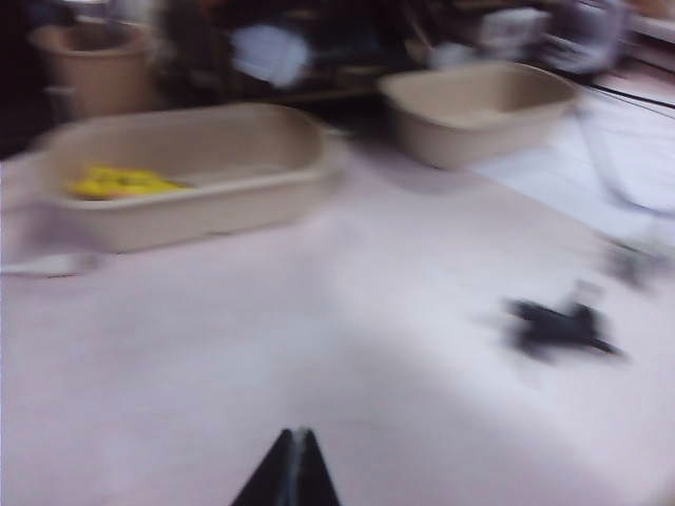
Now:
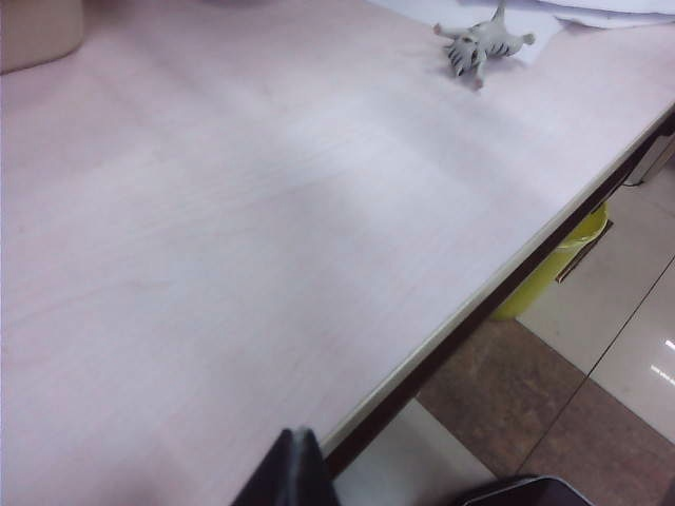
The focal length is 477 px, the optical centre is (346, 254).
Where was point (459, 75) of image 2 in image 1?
[623, 277]
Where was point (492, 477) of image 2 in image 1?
out of view
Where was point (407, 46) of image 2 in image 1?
[573, 245]
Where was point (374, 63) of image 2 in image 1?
[545, 257]
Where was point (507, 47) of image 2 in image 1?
[669, 259]
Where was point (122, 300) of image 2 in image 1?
[349, 433]
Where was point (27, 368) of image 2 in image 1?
hidden
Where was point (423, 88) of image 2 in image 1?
[590, 284]
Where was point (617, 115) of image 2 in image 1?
out of view
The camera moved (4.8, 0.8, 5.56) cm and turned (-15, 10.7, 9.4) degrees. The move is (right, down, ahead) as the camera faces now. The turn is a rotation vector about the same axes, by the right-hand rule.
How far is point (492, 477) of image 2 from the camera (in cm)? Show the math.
In image 1: out of view, so can't triangulate
Estimated depth ≈ 80.7 cm
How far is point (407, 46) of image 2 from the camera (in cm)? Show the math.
In image 1: (573, 245)
Lens distortion: small
Without the rotation = (573, 245) rotated by (15, -10.7, -9.4) degrees = (465, 92)
Shift in x = 465 - 407 = 58 px
Pixels from centre = 465 - 346 = 119 px
Depth = (focal length * move right - pixels from centre * move ahead) / shift = (477 * 4.8 - 119 * 5.56) / 58 = (2289.6 - 661.64) / 58 = 1627.96 / 58 = 28.1 cm
